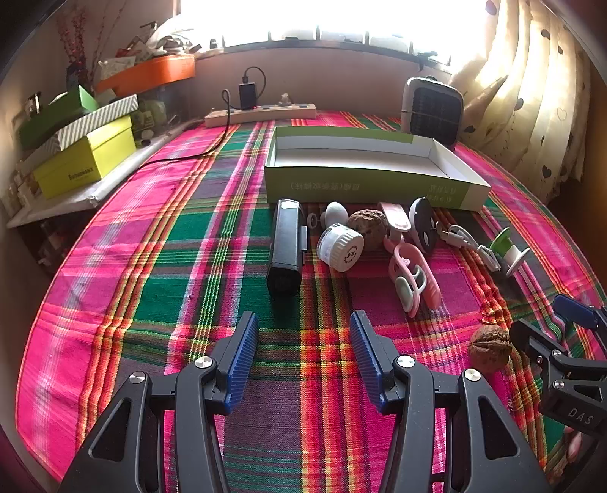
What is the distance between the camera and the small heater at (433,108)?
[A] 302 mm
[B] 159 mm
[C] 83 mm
[A] 302 mm
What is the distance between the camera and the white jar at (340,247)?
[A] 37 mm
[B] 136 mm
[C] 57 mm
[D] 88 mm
[B] 136 mm
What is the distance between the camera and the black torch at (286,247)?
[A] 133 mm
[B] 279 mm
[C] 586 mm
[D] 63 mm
[A] 133 mm
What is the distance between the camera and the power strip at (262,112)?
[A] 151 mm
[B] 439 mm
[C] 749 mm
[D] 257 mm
[B] 439 mm
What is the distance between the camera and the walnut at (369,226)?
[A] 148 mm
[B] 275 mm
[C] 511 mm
[A] 148 mm
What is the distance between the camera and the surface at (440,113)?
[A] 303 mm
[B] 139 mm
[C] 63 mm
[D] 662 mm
[A] 303 mm
